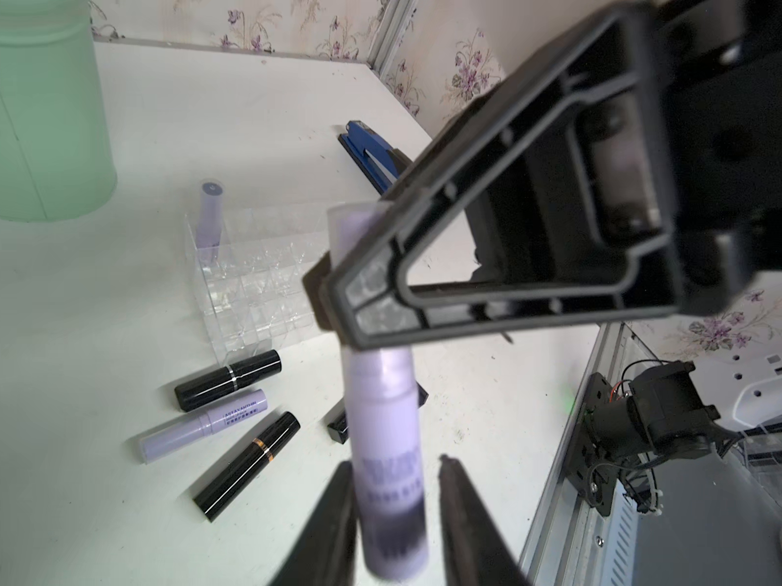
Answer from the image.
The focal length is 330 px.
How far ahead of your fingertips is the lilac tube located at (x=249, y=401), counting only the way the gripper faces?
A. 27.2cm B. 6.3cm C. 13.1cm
C.
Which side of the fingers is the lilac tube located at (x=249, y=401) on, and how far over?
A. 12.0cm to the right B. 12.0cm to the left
B.
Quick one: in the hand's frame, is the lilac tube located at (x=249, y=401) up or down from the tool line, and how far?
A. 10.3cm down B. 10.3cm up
A.
